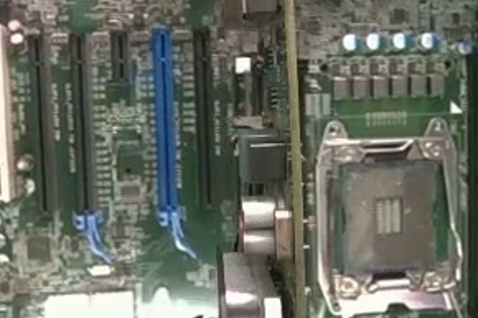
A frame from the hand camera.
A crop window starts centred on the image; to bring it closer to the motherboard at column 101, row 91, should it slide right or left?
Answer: left
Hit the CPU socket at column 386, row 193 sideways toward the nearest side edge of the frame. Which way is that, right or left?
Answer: right
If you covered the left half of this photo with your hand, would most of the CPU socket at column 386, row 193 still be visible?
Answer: yes
